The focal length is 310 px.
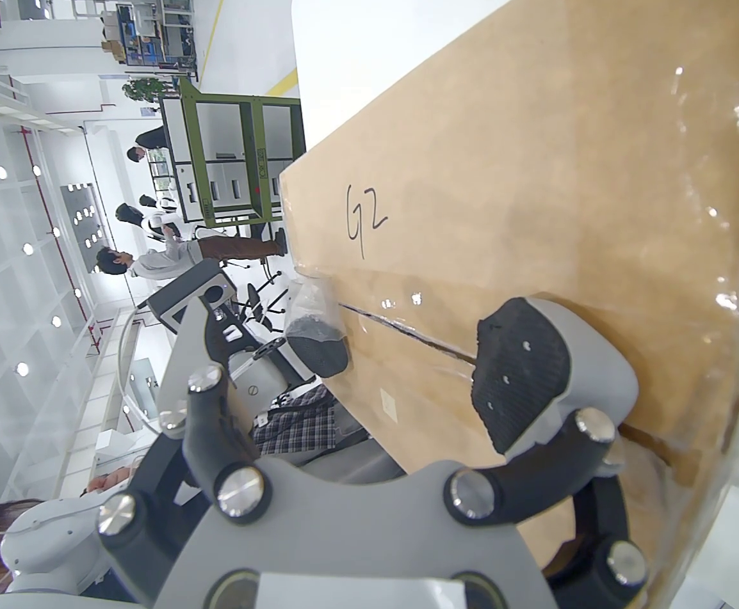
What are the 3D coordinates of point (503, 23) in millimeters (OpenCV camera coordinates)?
(37, -79, 76)

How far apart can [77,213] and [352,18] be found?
661.2 cm

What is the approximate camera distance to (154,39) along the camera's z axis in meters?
3.886

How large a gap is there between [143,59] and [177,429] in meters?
6.299

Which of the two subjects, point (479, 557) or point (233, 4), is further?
point (233, 4)

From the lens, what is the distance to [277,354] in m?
0.265

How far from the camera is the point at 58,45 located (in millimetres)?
3635

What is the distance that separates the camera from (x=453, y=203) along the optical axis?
113 mm

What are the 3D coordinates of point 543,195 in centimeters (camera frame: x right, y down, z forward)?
(4.8, -3.0, 8.2)

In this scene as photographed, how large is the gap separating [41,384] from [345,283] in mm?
6193

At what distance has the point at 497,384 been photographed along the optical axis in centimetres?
9.3

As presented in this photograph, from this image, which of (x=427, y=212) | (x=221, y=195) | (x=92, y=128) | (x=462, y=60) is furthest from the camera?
(x=92, y=128)

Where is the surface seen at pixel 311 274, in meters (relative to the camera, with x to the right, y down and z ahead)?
(-0.056, -0.027, 0.283)

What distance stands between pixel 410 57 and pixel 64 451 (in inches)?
250.90

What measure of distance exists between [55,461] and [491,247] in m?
6.283

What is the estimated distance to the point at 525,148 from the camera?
82 mm

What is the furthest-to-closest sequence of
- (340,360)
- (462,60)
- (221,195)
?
(221,195) → (340,360) → (462,60)

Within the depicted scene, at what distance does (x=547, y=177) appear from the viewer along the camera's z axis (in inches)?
3.13

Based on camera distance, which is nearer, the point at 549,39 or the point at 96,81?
the point at 549,39

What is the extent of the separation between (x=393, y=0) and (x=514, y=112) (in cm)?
36.2

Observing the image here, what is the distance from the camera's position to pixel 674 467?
73 mm

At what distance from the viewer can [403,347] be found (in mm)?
181

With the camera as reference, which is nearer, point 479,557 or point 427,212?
point 479,557
